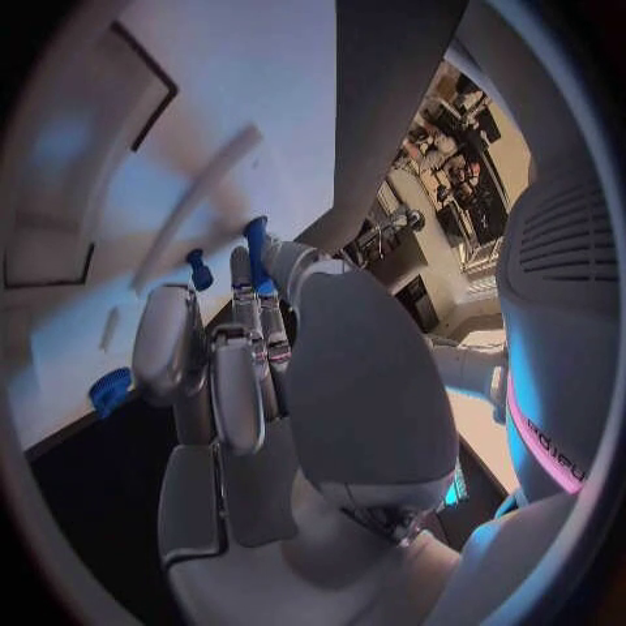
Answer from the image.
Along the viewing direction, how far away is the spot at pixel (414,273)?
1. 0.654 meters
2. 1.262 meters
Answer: 2
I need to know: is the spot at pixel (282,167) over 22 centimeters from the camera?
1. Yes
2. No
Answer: 2
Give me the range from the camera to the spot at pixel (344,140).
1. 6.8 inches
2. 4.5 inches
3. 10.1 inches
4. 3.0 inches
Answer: 2
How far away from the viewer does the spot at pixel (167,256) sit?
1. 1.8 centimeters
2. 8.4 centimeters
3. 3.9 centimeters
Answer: 2
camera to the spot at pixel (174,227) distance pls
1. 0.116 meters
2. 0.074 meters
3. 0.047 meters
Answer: 2
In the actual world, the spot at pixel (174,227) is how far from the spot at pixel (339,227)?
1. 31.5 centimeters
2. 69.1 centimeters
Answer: 1
